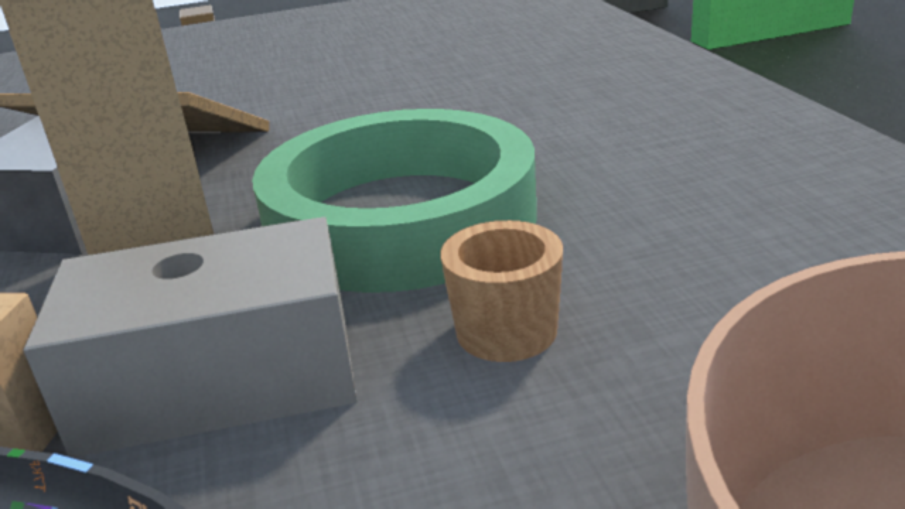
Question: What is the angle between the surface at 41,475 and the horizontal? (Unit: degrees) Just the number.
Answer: 78

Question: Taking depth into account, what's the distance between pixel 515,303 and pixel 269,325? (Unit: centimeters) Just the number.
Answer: 6.3

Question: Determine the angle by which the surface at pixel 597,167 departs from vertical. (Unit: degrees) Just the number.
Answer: 90

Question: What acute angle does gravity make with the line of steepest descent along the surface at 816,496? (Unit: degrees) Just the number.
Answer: 90

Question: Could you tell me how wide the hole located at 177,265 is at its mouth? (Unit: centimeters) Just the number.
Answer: 1.3

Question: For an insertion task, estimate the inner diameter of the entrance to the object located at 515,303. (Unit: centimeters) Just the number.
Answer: 2.4

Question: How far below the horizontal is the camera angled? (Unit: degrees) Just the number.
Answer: 30

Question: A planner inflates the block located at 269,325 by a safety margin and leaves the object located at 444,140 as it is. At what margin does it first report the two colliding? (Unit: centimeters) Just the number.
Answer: 1.3

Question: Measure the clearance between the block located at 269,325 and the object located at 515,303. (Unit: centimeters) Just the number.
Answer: 2.9

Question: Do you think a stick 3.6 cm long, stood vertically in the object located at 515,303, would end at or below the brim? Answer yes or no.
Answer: No

